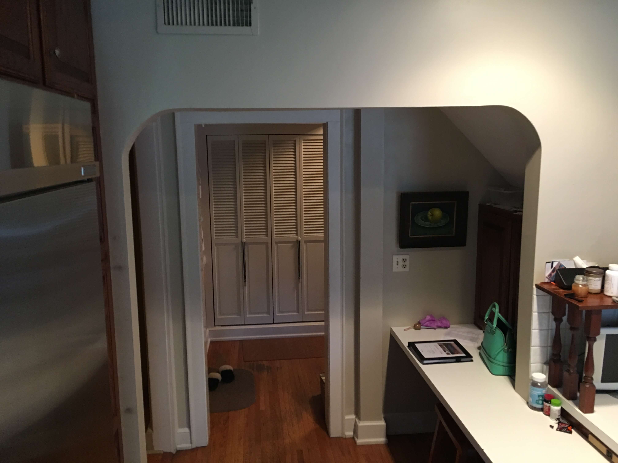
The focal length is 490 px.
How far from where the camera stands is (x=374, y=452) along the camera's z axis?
300 cm

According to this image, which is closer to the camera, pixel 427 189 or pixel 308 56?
pixel 308 56

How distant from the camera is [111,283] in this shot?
168 cm

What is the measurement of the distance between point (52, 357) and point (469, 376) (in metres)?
1.87

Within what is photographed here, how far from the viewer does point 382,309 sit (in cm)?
301

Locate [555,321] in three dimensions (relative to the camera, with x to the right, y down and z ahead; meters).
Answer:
(0.96, 0.35, 1.92)

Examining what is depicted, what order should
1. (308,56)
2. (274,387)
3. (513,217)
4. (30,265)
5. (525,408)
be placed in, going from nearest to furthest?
(30,265)
(308,56)
(525,408)
(513,217)
(274,387)

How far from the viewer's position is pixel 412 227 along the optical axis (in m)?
2.93

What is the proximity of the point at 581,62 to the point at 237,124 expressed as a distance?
269 centimetres

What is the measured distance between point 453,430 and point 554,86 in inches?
63.5

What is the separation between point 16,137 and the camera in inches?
40.9

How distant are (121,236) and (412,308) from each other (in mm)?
1929

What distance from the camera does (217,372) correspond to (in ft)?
13.3

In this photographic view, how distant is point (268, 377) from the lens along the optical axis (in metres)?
4.06

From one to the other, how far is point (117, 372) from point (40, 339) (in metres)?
0.67

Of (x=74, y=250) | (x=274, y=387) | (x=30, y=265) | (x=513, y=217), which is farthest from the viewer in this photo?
(x=274, y=387)

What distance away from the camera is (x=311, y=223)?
4.67 m

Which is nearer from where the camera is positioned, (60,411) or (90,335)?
(60,411)

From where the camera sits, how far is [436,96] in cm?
173

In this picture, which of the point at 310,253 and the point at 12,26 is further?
the point at 310,253

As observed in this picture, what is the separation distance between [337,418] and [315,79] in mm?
2283

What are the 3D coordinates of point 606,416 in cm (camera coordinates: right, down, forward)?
(108, 67, 180)

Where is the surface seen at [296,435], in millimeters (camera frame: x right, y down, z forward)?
(-84, 1328, 3213)
